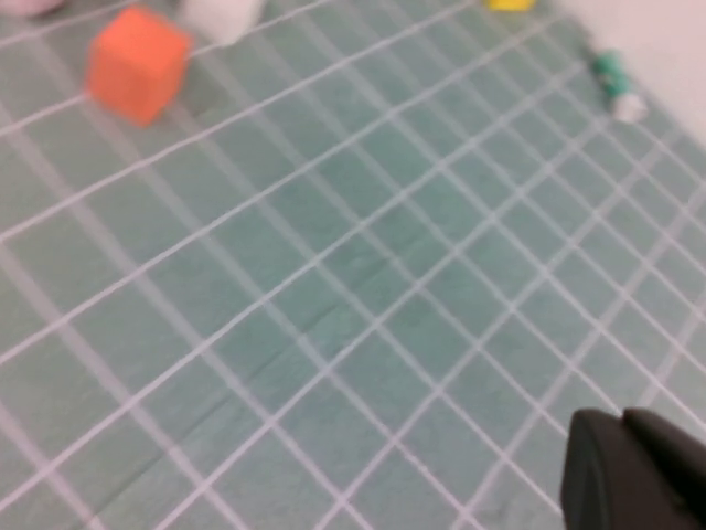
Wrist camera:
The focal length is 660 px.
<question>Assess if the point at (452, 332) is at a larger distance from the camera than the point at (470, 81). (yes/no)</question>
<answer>No</answer>
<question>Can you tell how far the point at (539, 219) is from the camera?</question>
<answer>42.3 cm</answer>
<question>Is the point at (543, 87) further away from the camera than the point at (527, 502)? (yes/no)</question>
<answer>Yes</answer>
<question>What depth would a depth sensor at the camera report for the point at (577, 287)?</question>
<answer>40.6 cm</answer>
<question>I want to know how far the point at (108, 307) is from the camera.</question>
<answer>30.7 cm</answer>
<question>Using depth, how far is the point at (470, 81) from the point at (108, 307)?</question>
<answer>29.3 cm</answer>
